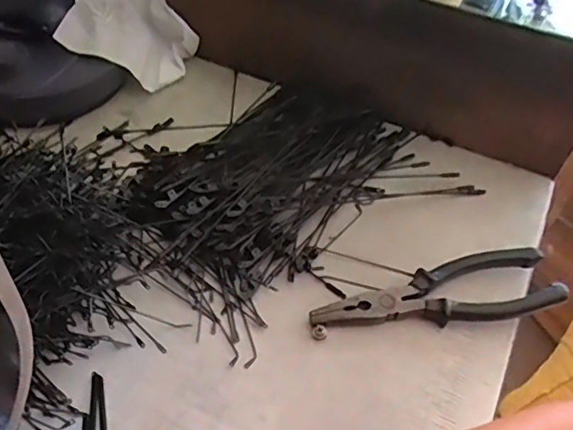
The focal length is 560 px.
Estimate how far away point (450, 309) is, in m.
0.391
